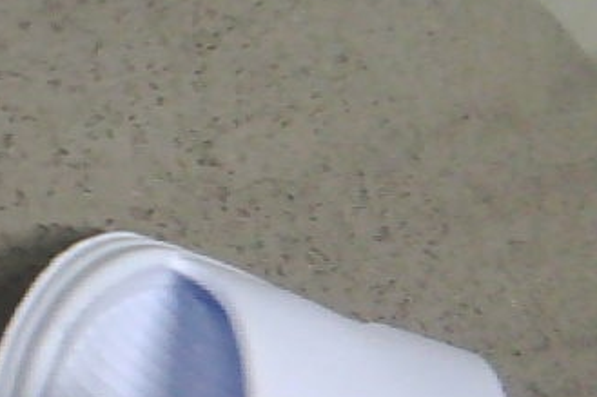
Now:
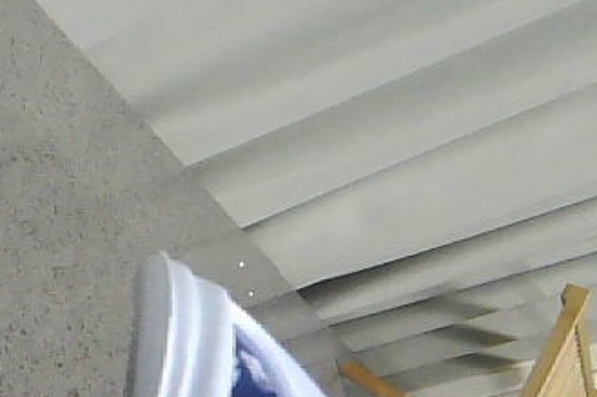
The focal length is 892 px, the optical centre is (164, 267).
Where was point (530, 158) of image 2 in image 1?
out of view
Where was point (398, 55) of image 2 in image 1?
out of view
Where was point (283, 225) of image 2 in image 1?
out of view
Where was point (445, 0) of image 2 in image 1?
out of view
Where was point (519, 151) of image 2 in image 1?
out of view
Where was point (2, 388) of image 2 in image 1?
hidden
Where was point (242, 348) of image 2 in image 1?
moved
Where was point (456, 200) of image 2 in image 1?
out of view
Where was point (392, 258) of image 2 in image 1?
out of view
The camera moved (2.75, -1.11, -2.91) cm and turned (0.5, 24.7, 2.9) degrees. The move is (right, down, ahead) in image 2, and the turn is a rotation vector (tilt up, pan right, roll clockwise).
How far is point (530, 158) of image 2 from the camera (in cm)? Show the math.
Match in image 1: out of view, so can't triangulate
Depth: about 80.3 cm
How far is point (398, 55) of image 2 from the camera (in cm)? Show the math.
Match in image 1: out of view, so can't triangulate
Depth: about 62.9 cm
